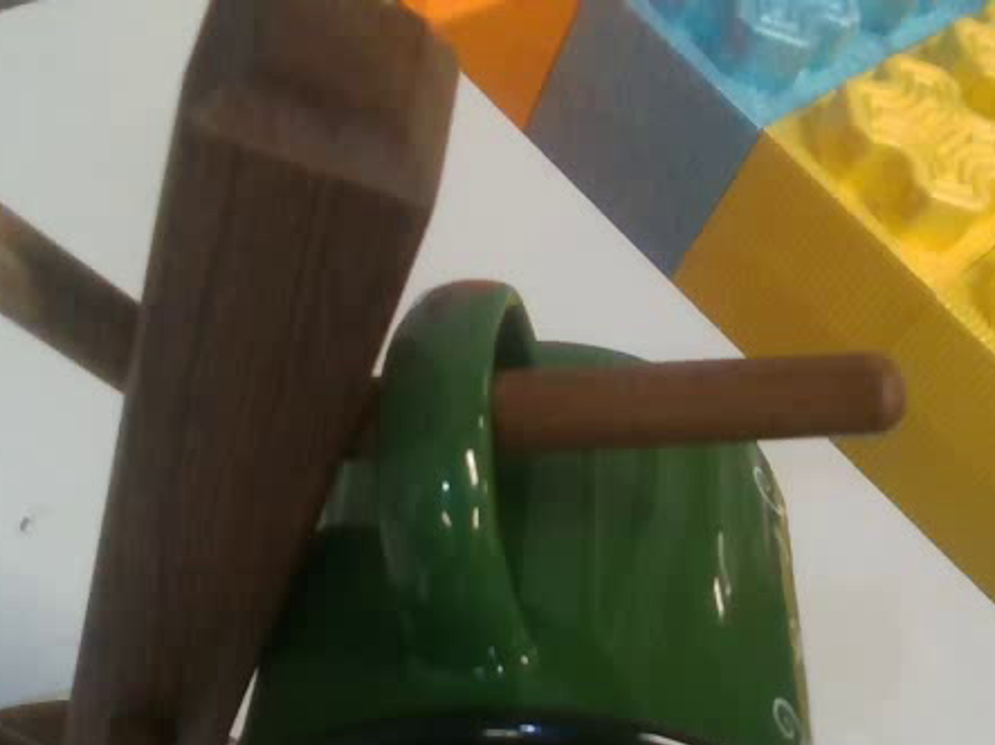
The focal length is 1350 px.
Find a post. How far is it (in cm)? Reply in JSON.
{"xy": [257, 405], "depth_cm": 13.9}
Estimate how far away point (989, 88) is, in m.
0.90
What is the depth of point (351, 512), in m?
0.17
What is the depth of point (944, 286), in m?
0.82
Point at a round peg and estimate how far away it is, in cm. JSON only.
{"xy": [706, 398], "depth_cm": 14.5}
